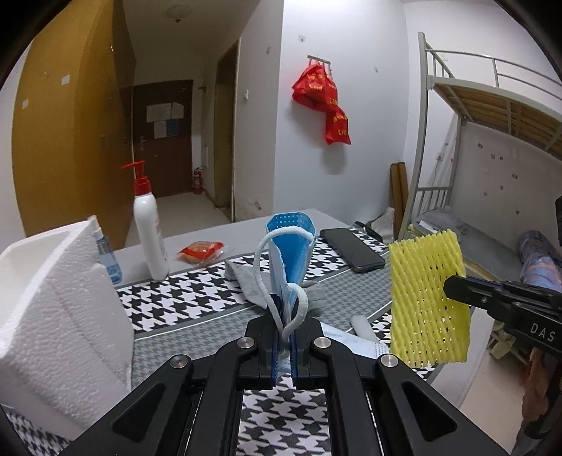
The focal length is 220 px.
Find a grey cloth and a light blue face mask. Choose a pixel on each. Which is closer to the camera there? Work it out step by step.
Grey cloth: at (241, 273), depth ≈ 31.7 cm
Light blue face mask: at (291, 233), depth ≈ 8.6 cm
Compare the depths: 8.6 < 31.7
Closer: light blue face mask
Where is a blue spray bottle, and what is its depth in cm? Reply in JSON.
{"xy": [108, 260], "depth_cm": 29.3}
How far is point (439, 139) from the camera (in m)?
1.58
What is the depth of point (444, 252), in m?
0.14
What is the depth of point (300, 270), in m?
0.09
